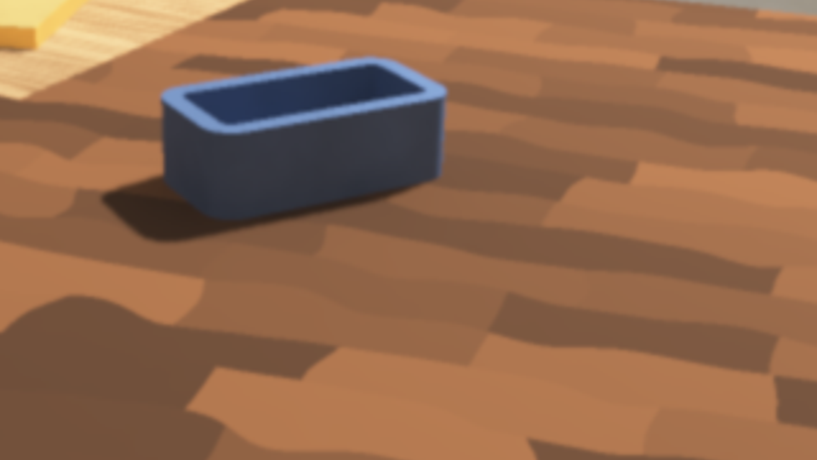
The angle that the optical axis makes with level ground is 24°.
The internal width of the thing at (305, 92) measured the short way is 4.4 cm.
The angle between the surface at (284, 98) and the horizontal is 90°.
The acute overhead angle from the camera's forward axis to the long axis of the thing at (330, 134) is 56°.
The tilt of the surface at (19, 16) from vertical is 88°.
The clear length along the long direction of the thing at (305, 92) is 9.8 cm.
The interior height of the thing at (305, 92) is 2.9 cm.
